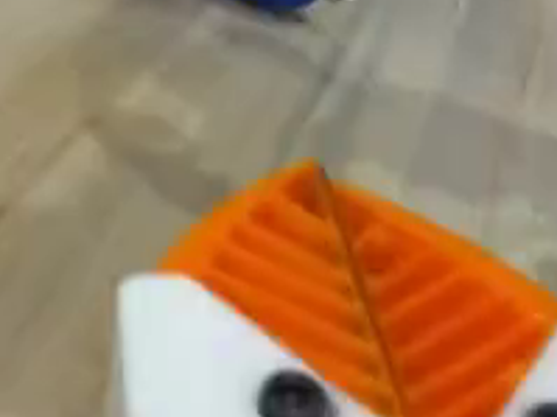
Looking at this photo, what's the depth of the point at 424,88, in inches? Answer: 25.1 in
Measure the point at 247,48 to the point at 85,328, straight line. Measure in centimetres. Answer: 26.8 cm
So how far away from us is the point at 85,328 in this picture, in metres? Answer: 0.384 m
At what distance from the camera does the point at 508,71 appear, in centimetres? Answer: 69.9 cm
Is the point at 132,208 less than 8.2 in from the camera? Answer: Nope
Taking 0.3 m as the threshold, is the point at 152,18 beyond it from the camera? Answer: Yep
